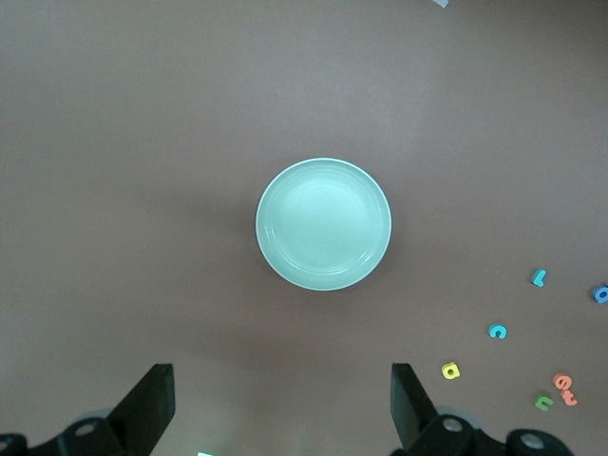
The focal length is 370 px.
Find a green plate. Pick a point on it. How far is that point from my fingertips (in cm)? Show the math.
Where the fingertips would meet: at (283, 371), depth ≈ 16.4 cm
Green plate: at (323, 224), depth ≈ 55.5 cm
Ahead = object depth - fingertip depth = 55.5 - 16.4 = 39.1 cm
Right of the fingertips ≈ 3.5 cm
Down from the fingertips ≈ -7.4 cm
Distance = √(ahead² + right² + down²) = √(39.1² + 3.5² + (-7.4)²) = 39.9 cm
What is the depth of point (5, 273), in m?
0.596
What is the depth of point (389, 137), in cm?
53.1
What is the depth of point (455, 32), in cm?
49.9
